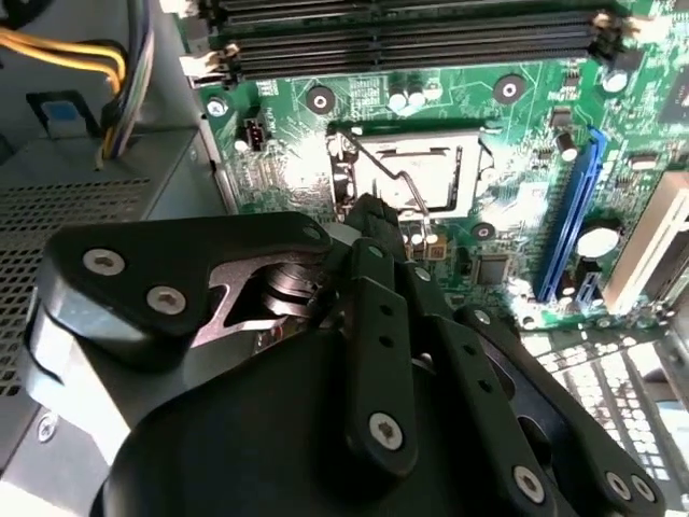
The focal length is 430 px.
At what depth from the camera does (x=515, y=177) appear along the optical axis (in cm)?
19.5

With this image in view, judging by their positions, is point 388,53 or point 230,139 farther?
point 230,139

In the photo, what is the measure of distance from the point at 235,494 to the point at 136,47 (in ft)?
0.511

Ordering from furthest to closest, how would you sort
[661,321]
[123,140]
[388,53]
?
[661,321], [123,140], [388,53]

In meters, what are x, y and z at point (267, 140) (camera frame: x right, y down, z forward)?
(-0.034, -0.051, 0.188)

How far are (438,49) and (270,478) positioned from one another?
0.147 metres

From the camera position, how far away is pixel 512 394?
106 mm

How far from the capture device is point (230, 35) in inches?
6.04

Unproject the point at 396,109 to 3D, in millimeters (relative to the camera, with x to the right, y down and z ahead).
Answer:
(21, -59, 169)

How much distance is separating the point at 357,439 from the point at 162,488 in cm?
2.6

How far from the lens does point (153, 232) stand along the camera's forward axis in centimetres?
8.7

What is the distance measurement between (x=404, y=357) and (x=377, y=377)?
11 mm

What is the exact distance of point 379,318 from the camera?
9.1 centimetres

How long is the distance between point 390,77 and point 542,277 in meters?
0.138

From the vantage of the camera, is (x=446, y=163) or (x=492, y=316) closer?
(x=492, y=316)

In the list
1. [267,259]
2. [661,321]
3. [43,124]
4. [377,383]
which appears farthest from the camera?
[661,321]

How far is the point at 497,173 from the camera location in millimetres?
194

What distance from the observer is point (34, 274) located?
0.441 ft

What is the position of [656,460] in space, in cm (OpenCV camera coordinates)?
(15.8, 10.3, 21.3)

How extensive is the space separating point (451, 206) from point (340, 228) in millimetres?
83

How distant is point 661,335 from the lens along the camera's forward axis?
0.863 ft

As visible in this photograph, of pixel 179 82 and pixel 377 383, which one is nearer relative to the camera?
pixel 377 383

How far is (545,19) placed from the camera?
0.143 metres
